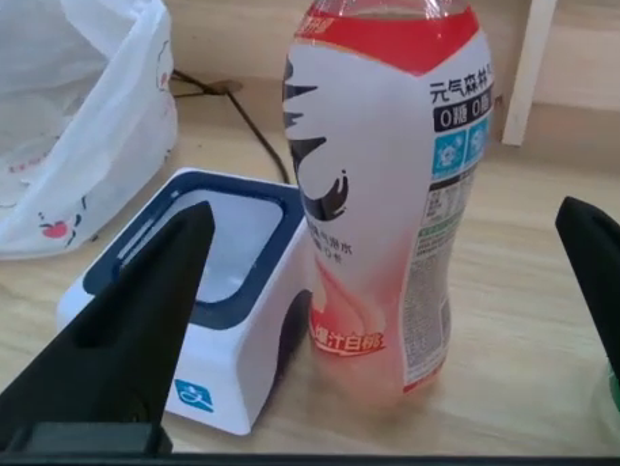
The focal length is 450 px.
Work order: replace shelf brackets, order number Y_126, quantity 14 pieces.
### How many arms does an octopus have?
Eight arms

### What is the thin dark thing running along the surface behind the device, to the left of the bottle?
It is a black cable.

### From this vantage point, how far off is the spot at column 14, row 158? (Unit: cm) Answer in a sentence.
The depth is 46.5cm.

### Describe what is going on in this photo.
A drink bottle with a white, red and pink label stands on a light wooden surface between two black gripper fingers. Beside it is a white and dark blue device, and a white plastic bag lies further to the left. Part of something green shows at the right edge.

### hey which is further back, the pink bottle at pixel column 385, row 192 or the spot at column 391, row 268
Answer in a sentence.
The more distant is the spot at column 391, row 268.

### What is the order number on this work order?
The order number is Y_126.

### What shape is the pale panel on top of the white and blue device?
It is a rectangle with rounded corners.

